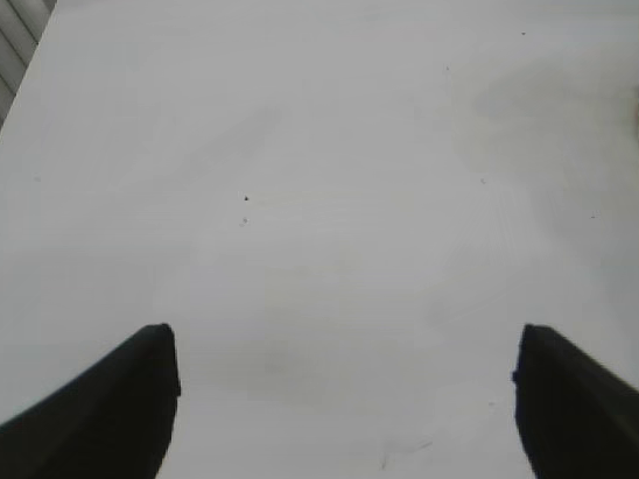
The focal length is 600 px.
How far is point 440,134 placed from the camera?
0.463 m

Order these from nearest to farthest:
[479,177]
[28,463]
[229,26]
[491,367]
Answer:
[28,463] → [491,367] → [479,177] → [229,26]

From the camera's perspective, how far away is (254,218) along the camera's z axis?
0.427 metres

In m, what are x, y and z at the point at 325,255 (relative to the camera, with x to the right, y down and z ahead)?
(0.004, 0.011, 0.406)

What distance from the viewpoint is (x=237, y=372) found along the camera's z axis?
0.365 m

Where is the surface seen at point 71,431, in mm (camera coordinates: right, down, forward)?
(-33, 26, 83)

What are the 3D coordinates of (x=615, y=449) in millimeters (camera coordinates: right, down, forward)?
(41, 29, 82)

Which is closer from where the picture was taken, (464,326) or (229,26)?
(464,326)

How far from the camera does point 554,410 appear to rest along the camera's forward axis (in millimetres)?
102

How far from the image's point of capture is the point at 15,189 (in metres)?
0.456

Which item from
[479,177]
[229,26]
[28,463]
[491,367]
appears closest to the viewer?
[28,463]

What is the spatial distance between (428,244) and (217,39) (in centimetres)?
28.0

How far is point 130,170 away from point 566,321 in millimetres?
325

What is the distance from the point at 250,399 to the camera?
13.98 inches

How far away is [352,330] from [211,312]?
0.091m

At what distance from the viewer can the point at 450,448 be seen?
1.089ft

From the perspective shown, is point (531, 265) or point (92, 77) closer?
point (531, 265)

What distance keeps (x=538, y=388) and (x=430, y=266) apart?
11.43 inches

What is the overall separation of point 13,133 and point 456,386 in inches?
15.31

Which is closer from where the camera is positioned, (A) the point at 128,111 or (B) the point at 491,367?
(B) the point at 491,367

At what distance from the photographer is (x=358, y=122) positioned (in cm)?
47.4

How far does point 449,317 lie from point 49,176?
1.017 ft

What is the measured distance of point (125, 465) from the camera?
10.1 centimetres
